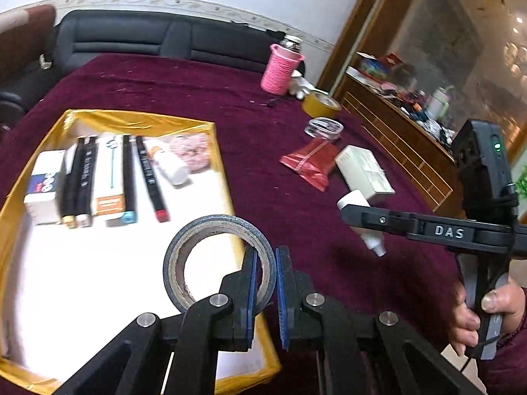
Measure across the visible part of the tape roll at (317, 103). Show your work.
True size ≈ 10.2 cm
Opposite edges: (306, 95), (335, 118)
Size in the image = √((335 − 306)² + (118 − 95)²) = 37 px
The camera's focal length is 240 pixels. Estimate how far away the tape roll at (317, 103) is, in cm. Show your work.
Depth = focal length × true size / size in the image = 240 × 10.2 / 37 = 66.2 cm
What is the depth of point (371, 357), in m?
0.06
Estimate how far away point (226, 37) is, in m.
1.30
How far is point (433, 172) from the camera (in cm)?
93.1
